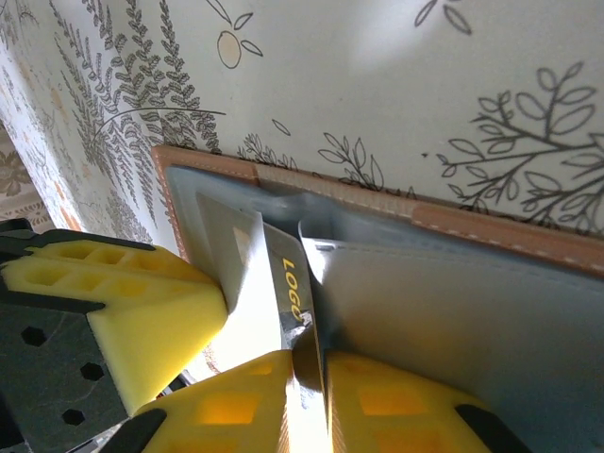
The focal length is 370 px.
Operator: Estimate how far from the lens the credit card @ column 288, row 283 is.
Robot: The credit card @ column 288, row 283 sits about 8.9 centimeters away.
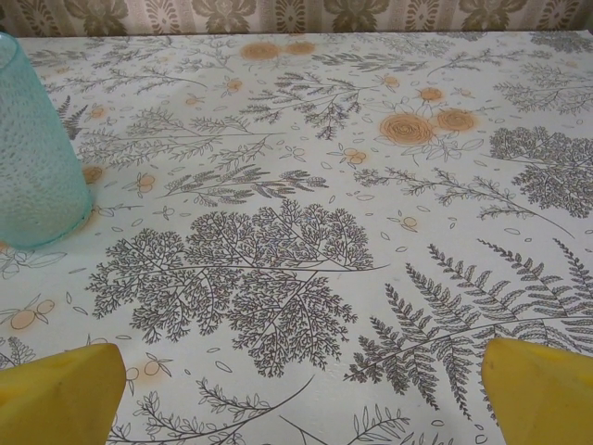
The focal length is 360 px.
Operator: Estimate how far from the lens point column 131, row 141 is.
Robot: Point column 131, row 141 sits about 27.6 centimeters away.
